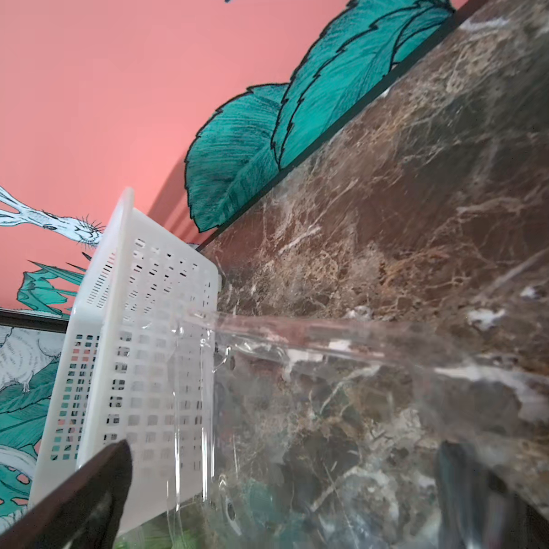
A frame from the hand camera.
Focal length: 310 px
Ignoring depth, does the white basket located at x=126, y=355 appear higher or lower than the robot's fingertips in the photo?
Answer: Higher
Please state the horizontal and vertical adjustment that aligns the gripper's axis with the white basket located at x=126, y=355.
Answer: 10.9 cm to the left and 5.3 cm down
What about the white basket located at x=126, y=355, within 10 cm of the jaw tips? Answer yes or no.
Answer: No
